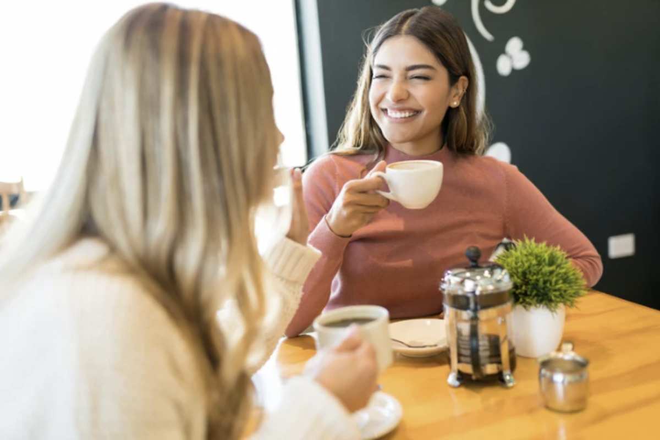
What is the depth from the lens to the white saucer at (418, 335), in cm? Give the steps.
Opposite edges: (390, 337), (446, 337)
True span across the view ≈ 11.7 cm
Span in the image = 446 − 390 = 56 px
Focal length ≈ 660 px
Depth = focal length × true span ÷ span in the image = 660 × 11.7 ÷ 56 = 137.9 cm
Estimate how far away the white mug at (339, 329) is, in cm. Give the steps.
Opposite edges: (315, 338), (390, 338)
True span across the view ≈ 10.4 cm
Span in the image = 390 − 315 = 75 px
Depth = focal length × true span ÷ span in the image = 660 × 10.4 ÷ 75 = 91.5 cm
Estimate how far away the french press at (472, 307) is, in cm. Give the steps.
Opposite edges: (473, 246), (480, 380)
True span across the view ≈ 22.7 cm
Span in the image = √((480 − 473)² + (380 − 246)²) = 134 px
Depth = focal length × true span ÷ span in the image = 660 × 22.7 ÷ 134 = 111.8 cm
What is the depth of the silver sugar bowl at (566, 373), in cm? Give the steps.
Opposite edges: (563, 342), (563, 412)
True span across the view ≈ 10.8 cm
Span in the image = 412 − 342 = 70 px
Depth = focal length × true span ÷ span in the image = 660 × 10.8 ÷ 70 = 101.8 cm
